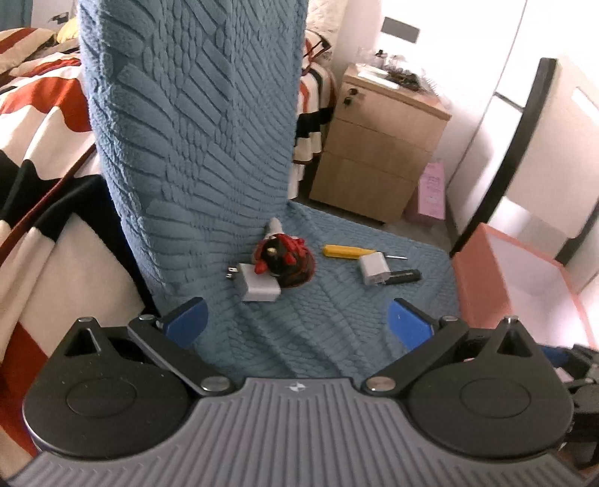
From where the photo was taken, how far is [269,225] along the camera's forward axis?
0.45 metres

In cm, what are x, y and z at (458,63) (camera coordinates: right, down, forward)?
(74.1, -80.7, 97.3)

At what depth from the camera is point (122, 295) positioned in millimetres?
217

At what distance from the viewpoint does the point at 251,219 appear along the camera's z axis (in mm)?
373

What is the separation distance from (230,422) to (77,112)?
0.46m

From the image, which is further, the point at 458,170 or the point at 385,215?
the point at 458,170

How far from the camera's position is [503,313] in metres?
0.32

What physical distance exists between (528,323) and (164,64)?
72.1 centimetres

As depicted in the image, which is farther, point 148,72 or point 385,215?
point 385,215

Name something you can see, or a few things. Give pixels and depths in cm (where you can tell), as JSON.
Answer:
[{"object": "wooden bedside cabinet", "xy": [378, 150], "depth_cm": 96.6}, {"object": "white plug charger", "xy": [257, 287], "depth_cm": 35.7}, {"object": "blue-covered chair seat", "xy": [300, 318], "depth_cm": 37.8}, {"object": "striped bed", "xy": [37, 124]}, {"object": "black marker", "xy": [403, 277], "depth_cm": 45.7}, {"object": "small white charger cube", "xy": [373, 268], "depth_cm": 43.6}]

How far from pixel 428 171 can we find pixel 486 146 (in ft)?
1.08

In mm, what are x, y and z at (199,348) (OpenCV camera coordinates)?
(-103, 115, 263)

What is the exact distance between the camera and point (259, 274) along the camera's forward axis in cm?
37.3

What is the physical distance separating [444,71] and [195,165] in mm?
1324

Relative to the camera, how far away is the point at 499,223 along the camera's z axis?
0.88 m

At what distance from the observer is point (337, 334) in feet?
1.21

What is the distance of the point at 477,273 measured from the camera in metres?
0.43

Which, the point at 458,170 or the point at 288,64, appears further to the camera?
the point at 458,170
